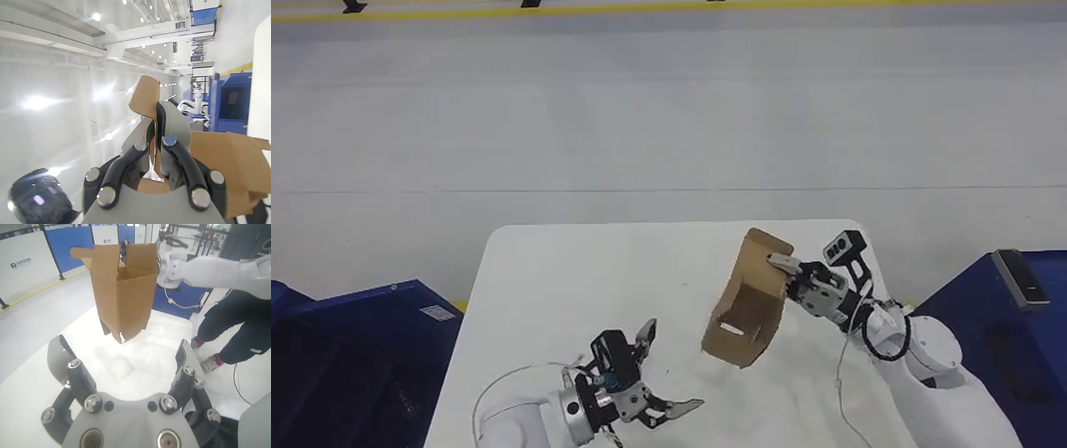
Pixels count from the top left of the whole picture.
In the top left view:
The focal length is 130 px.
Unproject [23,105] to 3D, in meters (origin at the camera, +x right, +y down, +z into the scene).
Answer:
(-2.829, -0.173, 3.396)

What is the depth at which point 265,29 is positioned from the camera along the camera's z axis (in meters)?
0.434

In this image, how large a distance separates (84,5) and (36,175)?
198.87 inches

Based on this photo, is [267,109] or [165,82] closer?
[267,109]

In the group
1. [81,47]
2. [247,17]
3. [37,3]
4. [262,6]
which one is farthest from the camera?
[81,47]

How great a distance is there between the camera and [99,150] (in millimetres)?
4659

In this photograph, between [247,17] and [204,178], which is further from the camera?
[247,17]

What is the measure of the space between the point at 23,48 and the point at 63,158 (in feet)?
10.507

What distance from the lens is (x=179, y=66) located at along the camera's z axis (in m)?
6.599

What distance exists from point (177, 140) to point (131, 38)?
5.738 m

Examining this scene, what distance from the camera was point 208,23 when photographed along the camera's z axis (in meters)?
4.617

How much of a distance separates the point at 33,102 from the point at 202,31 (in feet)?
19.807

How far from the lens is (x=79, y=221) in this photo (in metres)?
0.377

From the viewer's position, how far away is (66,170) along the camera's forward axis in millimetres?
3905

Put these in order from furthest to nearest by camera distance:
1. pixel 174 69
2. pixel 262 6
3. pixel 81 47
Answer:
pixel 174 69
pixel 81 47
pixel 262 6

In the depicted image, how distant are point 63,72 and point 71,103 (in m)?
1.009

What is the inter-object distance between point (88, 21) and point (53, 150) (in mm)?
4120

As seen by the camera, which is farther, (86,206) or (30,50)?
(30,50)

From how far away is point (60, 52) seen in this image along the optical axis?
13.716ft

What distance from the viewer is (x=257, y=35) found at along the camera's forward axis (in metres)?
0.497

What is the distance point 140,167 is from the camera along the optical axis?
86mm

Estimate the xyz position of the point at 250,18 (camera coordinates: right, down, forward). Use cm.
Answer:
(206.9, -168.7, 192.4)

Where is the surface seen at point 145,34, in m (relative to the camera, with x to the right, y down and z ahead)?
(0.444, -3.055, 4.965)
